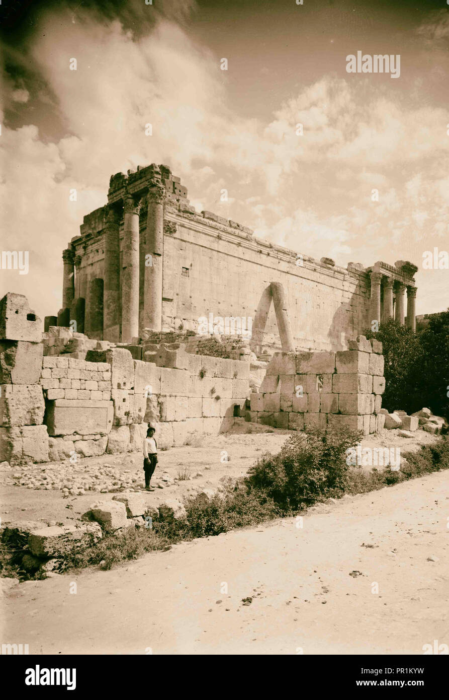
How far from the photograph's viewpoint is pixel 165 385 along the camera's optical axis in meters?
11.9

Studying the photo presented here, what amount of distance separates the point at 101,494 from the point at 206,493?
1.59 meters

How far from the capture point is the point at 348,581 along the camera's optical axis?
4.57m

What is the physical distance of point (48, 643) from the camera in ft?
11.3

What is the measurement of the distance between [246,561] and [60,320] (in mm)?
23595

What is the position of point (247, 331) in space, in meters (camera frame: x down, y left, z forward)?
(-1.03, -1.27, 25.80)

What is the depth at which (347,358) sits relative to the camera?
13.0 meters

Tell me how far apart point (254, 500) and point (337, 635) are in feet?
13.2

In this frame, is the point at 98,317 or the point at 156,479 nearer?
the point at 156,479

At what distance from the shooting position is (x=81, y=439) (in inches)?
374

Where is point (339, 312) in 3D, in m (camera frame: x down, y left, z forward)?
(-2.71, -8.41, 33.78)

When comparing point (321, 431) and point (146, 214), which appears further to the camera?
point (146, 214)

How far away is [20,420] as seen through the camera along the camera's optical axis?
8492mm

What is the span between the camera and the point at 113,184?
77.9 ft

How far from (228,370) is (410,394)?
7707 millimetres

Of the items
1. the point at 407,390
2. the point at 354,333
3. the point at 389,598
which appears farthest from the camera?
the point at 354,333

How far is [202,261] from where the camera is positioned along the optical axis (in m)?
23.8

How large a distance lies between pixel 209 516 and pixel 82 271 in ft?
76.1

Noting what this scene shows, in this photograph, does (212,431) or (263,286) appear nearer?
(212,431)

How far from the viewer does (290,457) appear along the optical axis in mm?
8531

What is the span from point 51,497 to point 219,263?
19.4 meters

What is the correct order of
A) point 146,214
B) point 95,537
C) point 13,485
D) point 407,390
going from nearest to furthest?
point 95,537 → point 13,485 → point 407,390 → point 146,214

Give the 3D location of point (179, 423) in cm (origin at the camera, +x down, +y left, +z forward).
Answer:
(196, 120, 1226)
